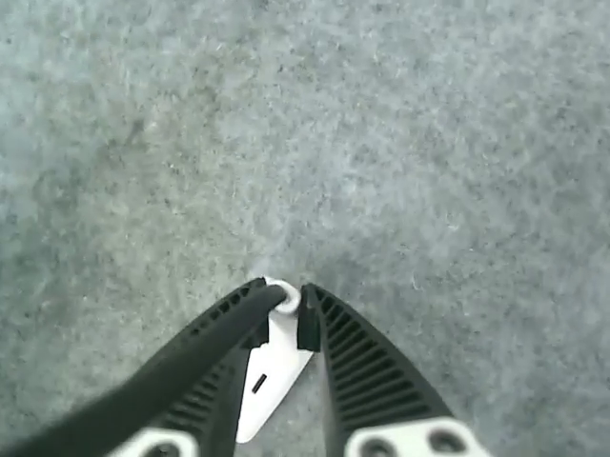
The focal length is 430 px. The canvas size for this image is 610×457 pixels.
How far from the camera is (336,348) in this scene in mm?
102

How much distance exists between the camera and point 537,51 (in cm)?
16.6

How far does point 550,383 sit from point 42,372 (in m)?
0.19

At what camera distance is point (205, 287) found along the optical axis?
0.537 ft

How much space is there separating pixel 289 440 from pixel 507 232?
0.11 meters

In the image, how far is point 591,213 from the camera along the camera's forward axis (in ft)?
0.53

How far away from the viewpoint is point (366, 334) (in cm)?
10.6

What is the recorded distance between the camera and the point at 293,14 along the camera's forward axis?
171 millimetres

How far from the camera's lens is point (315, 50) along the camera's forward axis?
16.9 centimetres

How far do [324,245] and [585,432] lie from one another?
0.380 feet

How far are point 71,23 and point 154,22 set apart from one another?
3.4 cm

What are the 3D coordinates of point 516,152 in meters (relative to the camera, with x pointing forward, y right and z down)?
(0.163, 0.081, -0.027)

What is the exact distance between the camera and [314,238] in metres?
0.16

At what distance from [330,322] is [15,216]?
134 millimetres

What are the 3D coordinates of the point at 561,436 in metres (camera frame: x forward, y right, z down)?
(0.155, 0.094, 0.077)

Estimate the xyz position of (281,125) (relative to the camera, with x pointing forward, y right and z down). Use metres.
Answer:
(0.167, -0.007, -0.038)

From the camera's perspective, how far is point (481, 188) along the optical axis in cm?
16.2

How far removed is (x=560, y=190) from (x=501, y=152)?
1.01 inches
